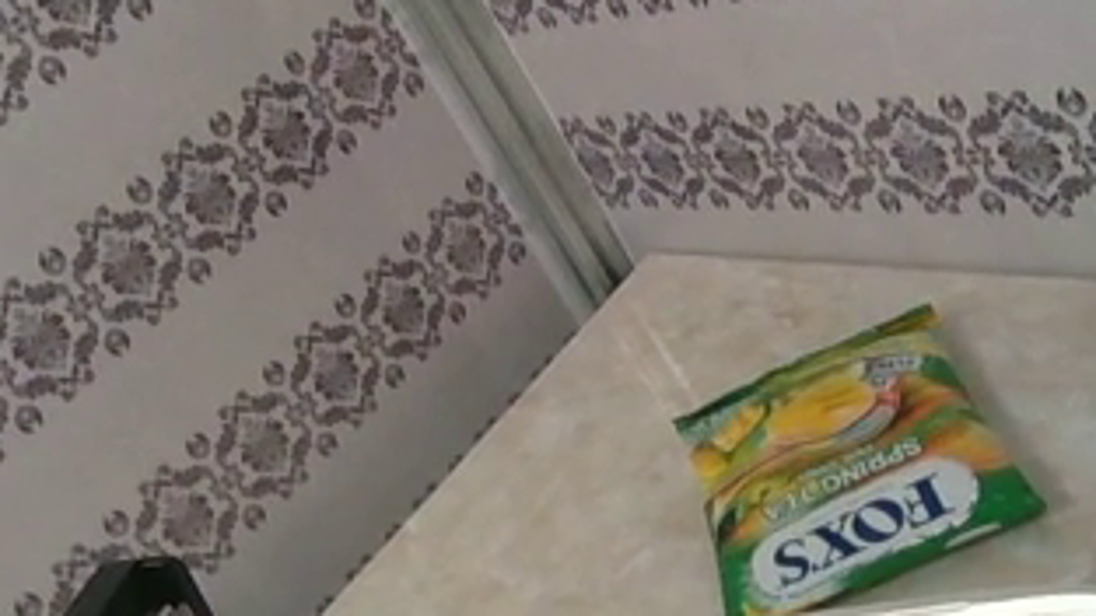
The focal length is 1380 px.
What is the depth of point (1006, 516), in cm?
53.8
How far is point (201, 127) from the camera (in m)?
0.762
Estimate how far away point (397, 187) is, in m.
0.842
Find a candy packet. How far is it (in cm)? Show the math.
Position in the image: (866, 477)
Opposite edges: (711, 524), (978, 411)
Span in the image = √((978 − 711)² + (524 − 411)²) = 290 px
Actual span ≈ 12.6 cm
Depth = focal length × actual span ÷ span in the image = 1380 × 12.6 ÷ 290 = 60.0 cm
